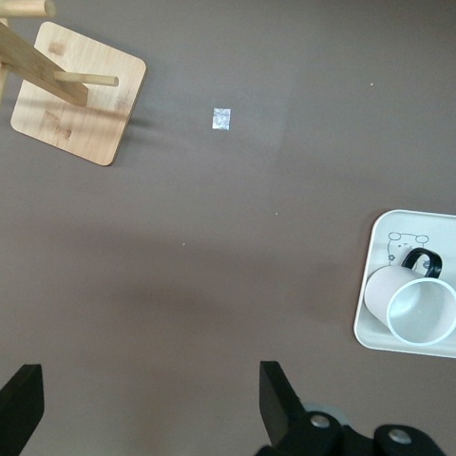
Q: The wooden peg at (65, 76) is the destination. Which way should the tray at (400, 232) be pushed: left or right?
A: Left
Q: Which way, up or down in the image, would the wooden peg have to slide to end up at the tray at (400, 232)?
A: Down
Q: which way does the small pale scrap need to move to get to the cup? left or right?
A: Right
